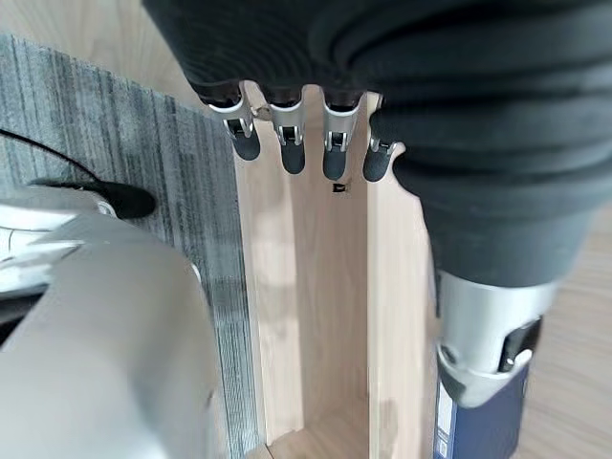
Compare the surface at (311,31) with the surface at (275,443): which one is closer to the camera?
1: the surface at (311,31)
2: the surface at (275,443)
1
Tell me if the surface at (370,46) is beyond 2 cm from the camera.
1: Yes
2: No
1
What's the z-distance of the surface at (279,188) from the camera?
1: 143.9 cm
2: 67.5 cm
2
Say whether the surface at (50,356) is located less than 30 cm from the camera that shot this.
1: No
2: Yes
2
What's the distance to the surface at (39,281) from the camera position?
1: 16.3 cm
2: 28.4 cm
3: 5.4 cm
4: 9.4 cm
1
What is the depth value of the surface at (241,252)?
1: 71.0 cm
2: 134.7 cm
1
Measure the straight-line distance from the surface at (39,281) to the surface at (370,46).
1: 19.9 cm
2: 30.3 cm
1
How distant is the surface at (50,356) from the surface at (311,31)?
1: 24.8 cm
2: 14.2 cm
2
